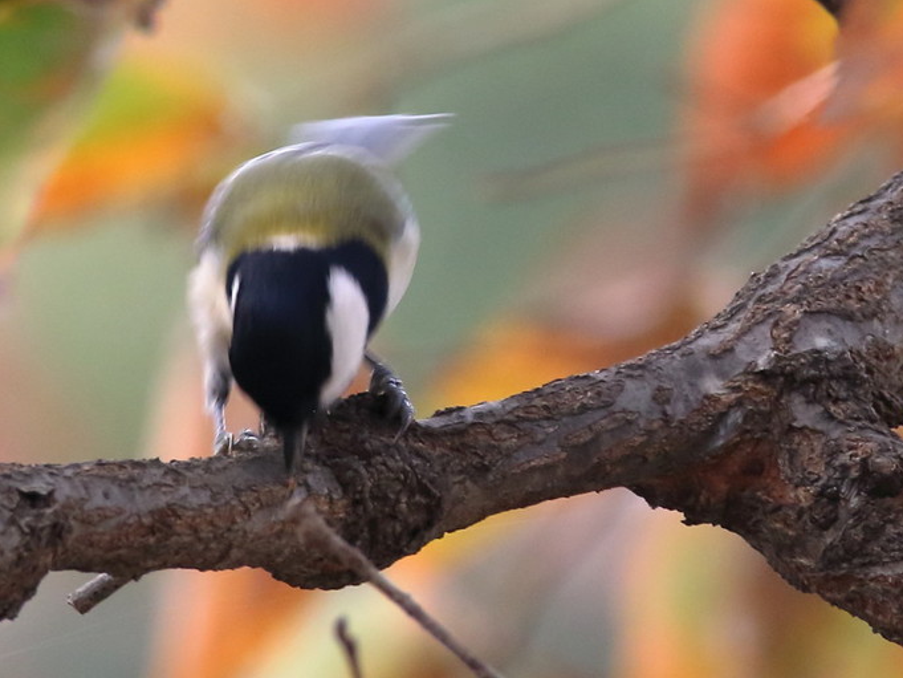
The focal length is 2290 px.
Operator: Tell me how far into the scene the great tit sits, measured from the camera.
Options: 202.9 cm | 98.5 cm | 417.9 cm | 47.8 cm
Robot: 47.8 cm
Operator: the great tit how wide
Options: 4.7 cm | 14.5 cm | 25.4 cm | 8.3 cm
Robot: 4.7 cm
